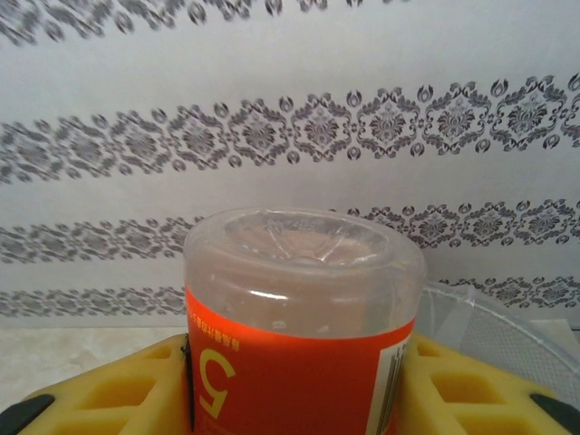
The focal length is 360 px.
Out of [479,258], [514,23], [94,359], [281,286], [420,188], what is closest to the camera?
[281,286]

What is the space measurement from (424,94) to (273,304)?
0.956ft

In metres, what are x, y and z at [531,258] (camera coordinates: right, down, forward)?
(0.297, 0.046, 0.434)

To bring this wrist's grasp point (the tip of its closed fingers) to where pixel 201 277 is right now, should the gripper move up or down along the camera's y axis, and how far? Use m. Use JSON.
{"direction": "up", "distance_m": 0.023}

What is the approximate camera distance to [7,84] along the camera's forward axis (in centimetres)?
31.8

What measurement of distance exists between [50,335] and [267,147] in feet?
1.754

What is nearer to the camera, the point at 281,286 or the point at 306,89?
the point at 281,286

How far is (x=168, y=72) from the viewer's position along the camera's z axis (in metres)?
0.303

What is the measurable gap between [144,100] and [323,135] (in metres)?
0.167

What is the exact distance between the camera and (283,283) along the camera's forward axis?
71 millimetres

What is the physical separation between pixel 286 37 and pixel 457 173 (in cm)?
21.0

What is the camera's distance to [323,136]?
1.101ft

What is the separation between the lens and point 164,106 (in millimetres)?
324

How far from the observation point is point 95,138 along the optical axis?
1.149ft

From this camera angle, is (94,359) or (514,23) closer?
(514,23)

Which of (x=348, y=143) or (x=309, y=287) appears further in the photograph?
(x=348, y=143)

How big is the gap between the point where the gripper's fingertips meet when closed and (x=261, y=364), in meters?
0.029

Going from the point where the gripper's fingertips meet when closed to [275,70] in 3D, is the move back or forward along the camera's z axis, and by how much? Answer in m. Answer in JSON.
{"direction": "forward", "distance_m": 0.204}

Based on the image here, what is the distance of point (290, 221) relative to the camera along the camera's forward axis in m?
0.133

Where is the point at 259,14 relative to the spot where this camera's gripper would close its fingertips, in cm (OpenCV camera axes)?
(-2.4, -19.2, 17.5)

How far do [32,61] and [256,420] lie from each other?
1.186 ft

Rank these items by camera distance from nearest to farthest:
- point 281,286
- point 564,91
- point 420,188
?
1. point 281,286
2. point 564,91
3. point 420,188

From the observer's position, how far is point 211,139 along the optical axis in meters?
0.345

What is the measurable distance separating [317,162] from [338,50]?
0.108 metres

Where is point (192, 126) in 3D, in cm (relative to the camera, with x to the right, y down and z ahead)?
(-9.2, -9.0, 33.7)

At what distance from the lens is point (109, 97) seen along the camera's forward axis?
0.321 m

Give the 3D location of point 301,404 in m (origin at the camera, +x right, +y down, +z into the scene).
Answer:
(0.002, 0.035, 0.068)
